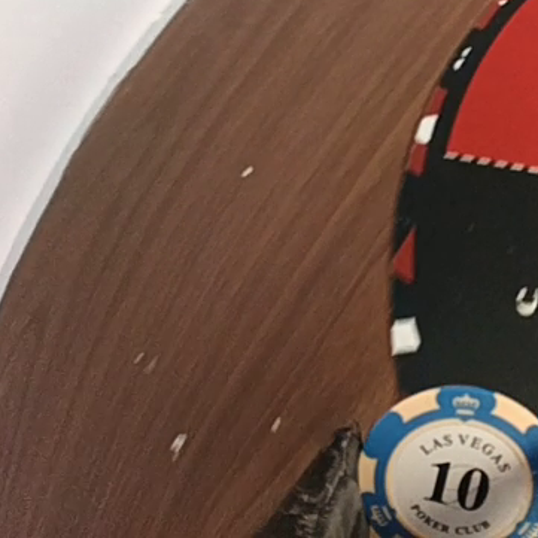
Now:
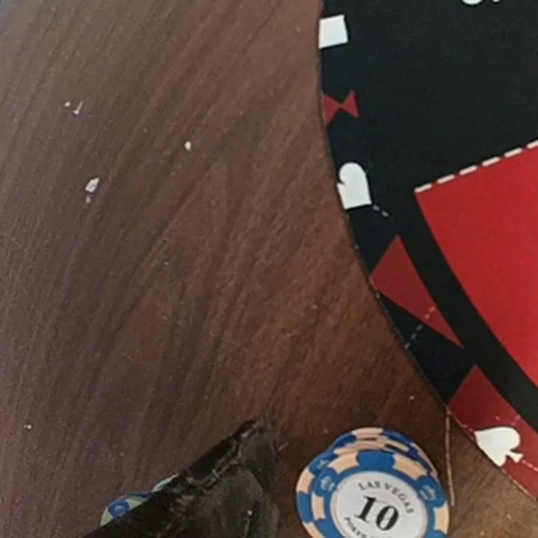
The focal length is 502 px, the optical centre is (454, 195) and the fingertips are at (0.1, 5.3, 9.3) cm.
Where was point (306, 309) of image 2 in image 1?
out of view
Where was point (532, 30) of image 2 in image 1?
out of view
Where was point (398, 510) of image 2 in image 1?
out of view
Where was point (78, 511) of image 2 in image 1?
out of view
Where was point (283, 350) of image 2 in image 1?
out of view
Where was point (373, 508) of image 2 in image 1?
out of view
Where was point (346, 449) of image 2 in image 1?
out of view
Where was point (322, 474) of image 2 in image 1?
out of view
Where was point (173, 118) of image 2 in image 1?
[260, 393]
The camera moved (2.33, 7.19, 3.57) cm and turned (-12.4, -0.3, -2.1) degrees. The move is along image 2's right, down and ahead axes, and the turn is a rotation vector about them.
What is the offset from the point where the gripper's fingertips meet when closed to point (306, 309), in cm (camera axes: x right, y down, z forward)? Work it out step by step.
Match in image 1: out of view, so can't triangulate
Estimated depth: about 16.0 cm
Right of the camera: about -5.0 cm
Down from the camera: about 3.8 cm
Offset = (right, down, depth) - fingertips = (-5.0, 3.8, 16.0) - (0.1, 5.3, 9.3) = (-5.1, -1.5, 6.7) cm
Would the fingertips close on that exact spot? no
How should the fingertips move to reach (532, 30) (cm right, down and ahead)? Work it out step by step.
Match in image 1: out of view, so can't triangulate
Estimated depth: about 16.3 cm
Right of the camera: about 2.7 cm
Down from the camera: about -5.6 cm
Offset = (right, down, depth) - fingertips = (2.7, -5.6, 16.3) - (0.1, 5.3, 9.3) = (2.6, -10.9, 7.0) cm
Would the fingertips close on that exact spot? no
